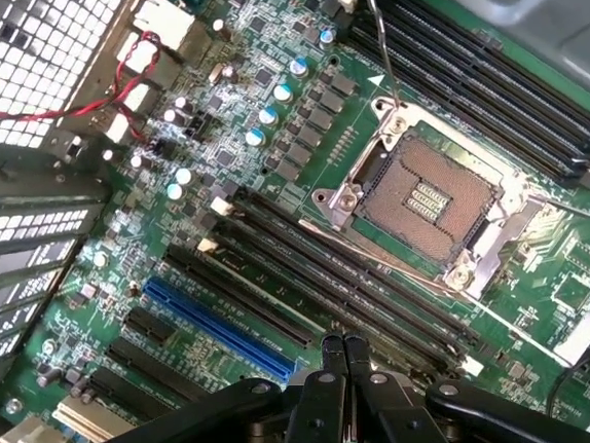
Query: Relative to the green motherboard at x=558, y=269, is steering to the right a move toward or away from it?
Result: toward
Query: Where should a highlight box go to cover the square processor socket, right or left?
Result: right
